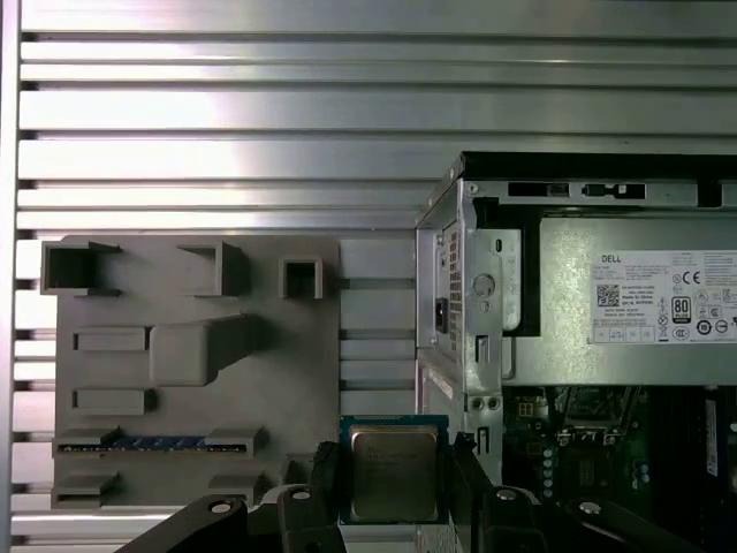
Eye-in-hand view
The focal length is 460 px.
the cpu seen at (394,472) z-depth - 6.0 inches
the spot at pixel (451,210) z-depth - 10.4 inches
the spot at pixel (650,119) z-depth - 14.6 inches
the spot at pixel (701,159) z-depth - 7.6 inches
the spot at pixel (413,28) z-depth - 14.6 inches
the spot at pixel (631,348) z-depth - 8.1 inches
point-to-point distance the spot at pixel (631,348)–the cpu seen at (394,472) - 5.0 inches
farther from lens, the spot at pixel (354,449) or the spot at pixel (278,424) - the spot at pixel (278,424)
